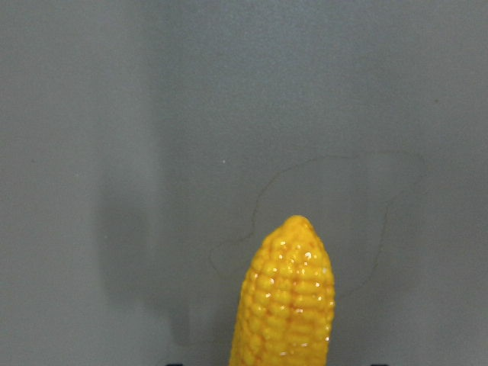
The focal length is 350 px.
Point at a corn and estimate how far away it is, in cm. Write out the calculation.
Position in the image: (285, 312)
Edge pixels: (242, 287), (334, 302)
Span in the image = sqrt((334 - 242)^2 + (302 - 287)^2) = 93 px
True span ≈ 3.6 cm
Distance = focal length * true span / span in the image = 350 * 3.6 / 93 = 13.5 cm
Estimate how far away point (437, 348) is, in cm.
17.2
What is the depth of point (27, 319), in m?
0.178
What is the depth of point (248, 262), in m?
0.172
